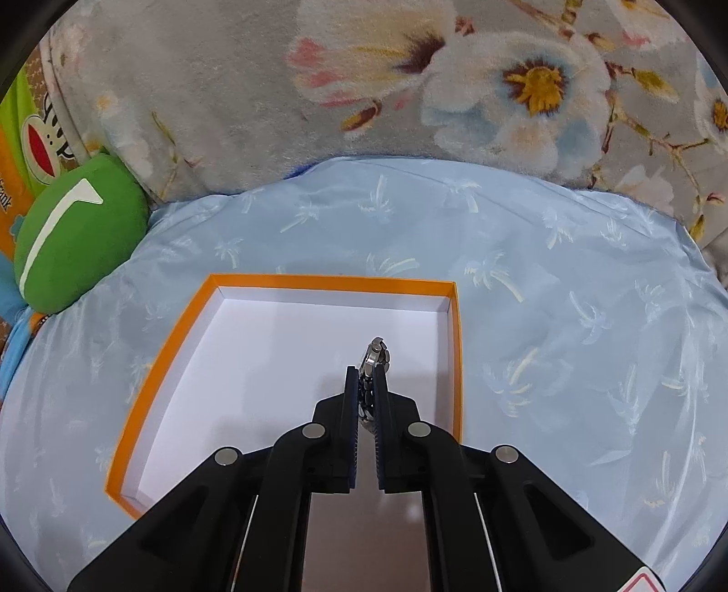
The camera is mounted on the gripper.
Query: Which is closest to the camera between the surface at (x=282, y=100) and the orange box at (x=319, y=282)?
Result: the orange box at (x=319, y=282)
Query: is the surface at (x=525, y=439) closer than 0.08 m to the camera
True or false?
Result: false
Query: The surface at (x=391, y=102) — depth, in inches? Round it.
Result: about 10 in
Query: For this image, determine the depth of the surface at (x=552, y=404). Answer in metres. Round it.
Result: about 0.15 m
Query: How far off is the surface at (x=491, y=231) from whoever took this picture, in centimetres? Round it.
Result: about 23 cm
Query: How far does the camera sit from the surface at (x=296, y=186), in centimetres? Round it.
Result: about 32 cm
